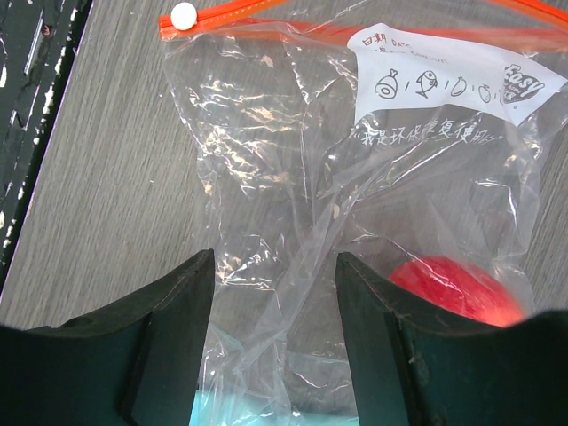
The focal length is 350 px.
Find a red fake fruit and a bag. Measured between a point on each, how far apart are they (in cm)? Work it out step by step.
Red fake fruit: pixel (468, 292), depth ≈ 17.7 cm
Bag: pixel (383, 130), depth ≈ 23.2 cm
Offset in the image plane ≈ 10.0 cm
Depth offset = 23.2 - 17.7 = 5.5 cm
Distance = √(offset in the image plane² + depth offset²) = √(10.0² + 5.5²) = 11.4 cm
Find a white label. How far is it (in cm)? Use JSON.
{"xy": [409, 70], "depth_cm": 16.1}
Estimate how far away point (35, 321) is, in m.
0.233
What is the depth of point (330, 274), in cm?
23.9
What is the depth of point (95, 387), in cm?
5.9
